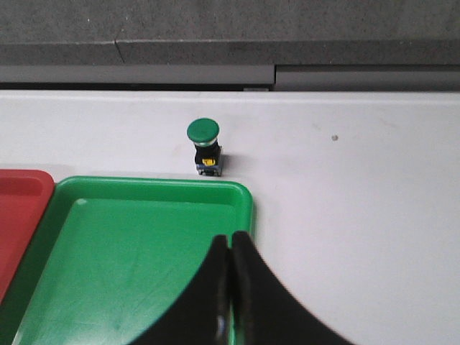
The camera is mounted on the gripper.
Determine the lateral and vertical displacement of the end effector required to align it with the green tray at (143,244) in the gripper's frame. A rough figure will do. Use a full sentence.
It's 10 centimeters to the left and 16 centimeters down in the gripper's frame.
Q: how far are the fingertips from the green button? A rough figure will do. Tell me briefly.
Approximately 31 centimeters.
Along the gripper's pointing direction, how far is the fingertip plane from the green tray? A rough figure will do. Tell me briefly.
Roughly 26 centimeters ahead of the tips.
